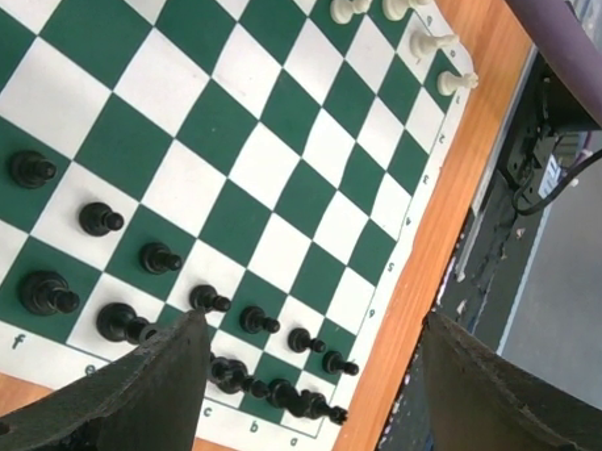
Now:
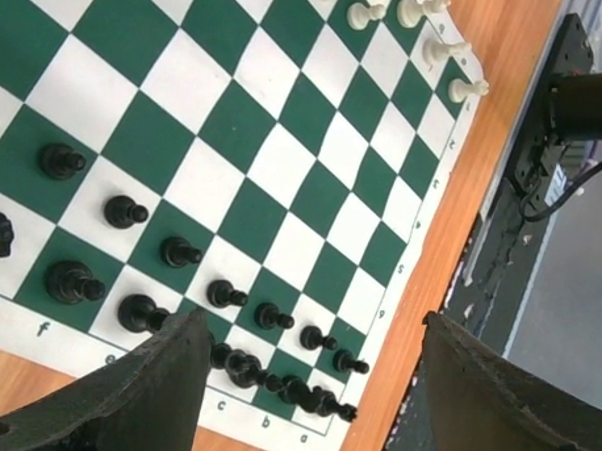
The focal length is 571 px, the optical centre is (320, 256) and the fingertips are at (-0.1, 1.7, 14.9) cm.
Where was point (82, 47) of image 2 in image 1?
[50, 50]
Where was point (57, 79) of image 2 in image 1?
[25, 84]
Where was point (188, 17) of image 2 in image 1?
[163, 16]
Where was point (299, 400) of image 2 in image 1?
[287, 404]
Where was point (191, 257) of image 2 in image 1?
[170, 263]
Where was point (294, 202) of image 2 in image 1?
[278, 203]
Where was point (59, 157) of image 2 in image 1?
[29, 165]
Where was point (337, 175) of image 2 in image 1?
[322, 174]
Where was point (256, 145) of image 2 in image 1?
[238, 145]
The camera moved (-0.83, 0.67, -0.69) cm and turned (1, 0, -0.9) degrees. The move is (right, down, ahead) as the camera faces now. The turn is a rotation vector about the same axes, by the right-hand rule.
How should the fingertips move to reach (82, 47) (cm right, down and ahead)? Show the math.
Match in image 1: (50, 50)
Lens distortion: small
Without the rotation = (50, 50) rotated by (-1, 0, 0.9) degrees = (55, 57)
Shift in x = 55 − 82 = -27 px
Pixels from centre = 55 − 320 = -265 px
Depth = (focal length × move right − pixels from centre × move ahead) / shift = (571 × (-0.83) − (-265) × (-0.69)) / (-27) = (-473.93 − 182.85) / (-27) = -656.78 / (-27) = 24.3 cm
Right of the camera = (x − centre x) × depth / focal length = (82 − 320) × 24.3 / 571 = -10.1 cm
Down from the camera = (y − centre y) × depth / focal length = (47 − 256) × 24.3 / 571 = -8.9 cm
From the fingertips = (right, down, depth) − fingertips = (-10.1, -8.9, 24.3) − (-0.1, 1.7, 14.9) = (-10.0, -10.6, 9.4) cm
Between the fingers? no
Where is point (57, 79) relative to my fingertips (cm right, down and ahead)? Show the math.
Match in image 1: (25, 84)
Lens distortion: small
Without the rotation = (25, 84) rotated by (-1, 0, 0.9) degrees = (29, 90)
Shift in x = 29 − 57 = -28 px
Pixels from centre = 29 − 320 = -291 px
Depth = (focal length × move right − pixels from centre × move ahead) / shift = (571 × (-0.83) − (-291) × (-0.69)) / (-28) = (-473.93 − 200.79) / (-28) = -674.72 / (-28) = 24.1 cm
Right of the camera ≈ -11.2 cm
Down from the camera ≈ -7.6 cm
From the fingertips = (right, down, depth) − fingertips = (-11.2, -7.6, 24.1) − (-0.1, 1.7, 14.9) = (-11.1, -9.3, 9.2) cm
Between the fingers? no
